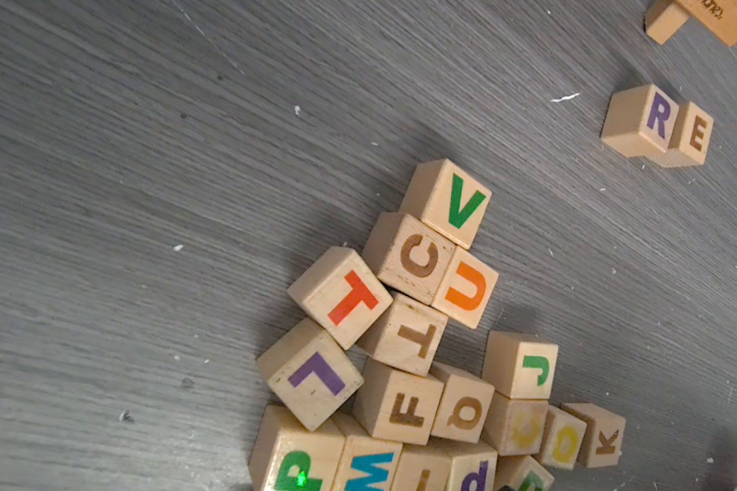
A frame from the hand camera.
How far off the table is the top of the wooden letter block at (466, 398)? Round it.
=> 1 inch.
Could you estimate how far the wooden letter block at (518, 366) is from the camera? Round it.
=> 9 inches.
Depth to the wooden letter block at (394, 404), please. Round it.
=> 8 inches.
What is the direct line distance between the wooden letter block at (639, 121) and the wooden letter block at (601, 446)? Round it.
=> 7 inches.
